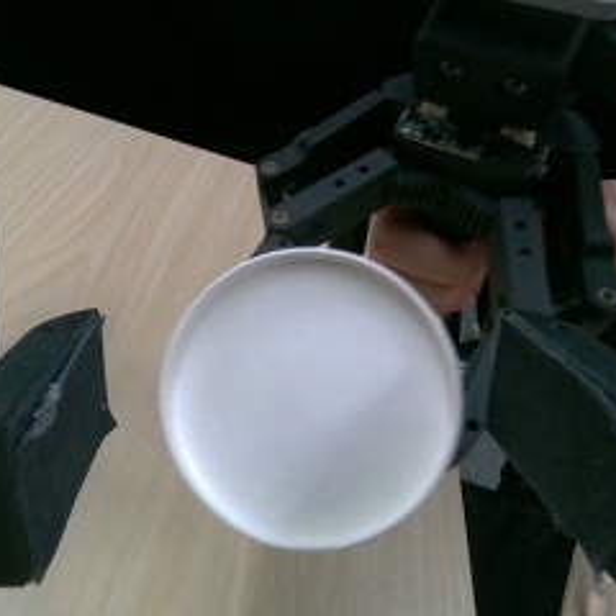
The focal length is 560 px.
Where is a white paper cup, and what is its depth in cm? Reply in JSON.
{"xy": [314, 391], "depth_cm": 9.8}
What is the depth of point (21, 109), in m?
0.473
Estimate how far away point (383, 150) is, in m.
0.206
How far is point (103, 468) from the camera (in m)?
0.245
